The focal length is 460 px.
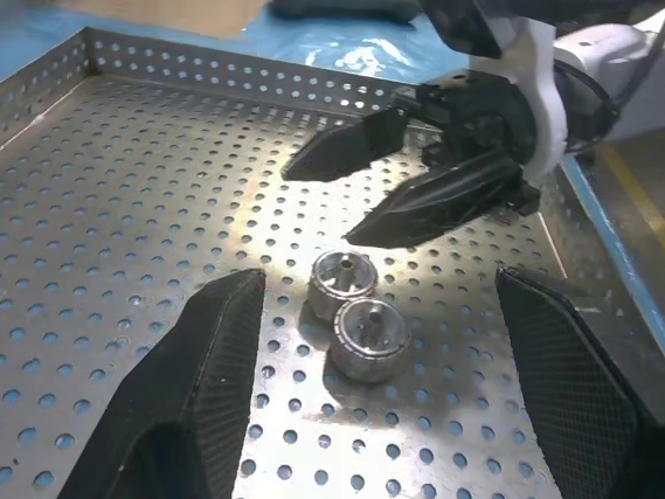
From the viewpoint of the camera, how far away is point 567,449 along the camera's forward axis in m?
0.074

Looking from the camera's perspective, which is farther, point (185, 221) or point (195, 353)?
point (185, 221)

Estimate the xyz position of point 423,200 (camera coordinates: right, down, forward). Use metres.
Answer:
(0.036, -0.019, 0.180)

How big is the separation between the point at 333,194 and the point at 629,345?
26.7cm

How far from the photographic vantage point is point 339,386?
0.215 meters

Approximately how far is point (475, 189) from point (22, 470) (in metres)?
0.202

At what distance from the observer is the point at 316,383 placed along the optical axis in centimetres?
21.4

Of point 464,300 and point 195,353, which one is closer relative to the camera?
point 195,353

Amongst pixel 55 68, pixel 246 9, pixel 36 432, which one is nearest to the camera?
pixel 36 432

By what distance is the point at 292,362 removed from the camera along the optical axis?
22.1cm

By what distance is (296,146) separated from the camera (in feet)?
1.189

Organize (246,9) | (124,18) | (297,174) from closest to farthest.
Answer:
(297,174) → (124,18) → (246,9)

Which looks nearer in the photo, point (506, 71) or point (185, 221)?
point (506, 71)

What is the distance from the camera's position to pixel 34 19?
471 millimetres

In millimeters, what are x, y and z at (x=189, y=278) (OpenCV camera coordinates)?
(-76, 16, 244)

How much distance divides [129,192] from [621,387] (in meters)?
0.290

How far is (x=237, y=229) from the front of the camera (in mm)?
283

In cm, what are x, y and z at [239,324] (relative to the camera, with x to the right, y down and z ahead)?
(-1.7, 1.4, 8.4)

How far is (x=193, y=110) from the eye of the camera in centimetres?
37.9

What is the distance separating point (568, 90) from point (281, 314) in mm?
182

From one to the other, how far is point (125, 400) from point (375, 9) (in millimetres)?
674

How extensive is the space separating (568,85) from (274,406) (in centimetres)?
20.6

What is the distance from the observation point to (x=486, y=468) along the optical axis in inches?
7.74
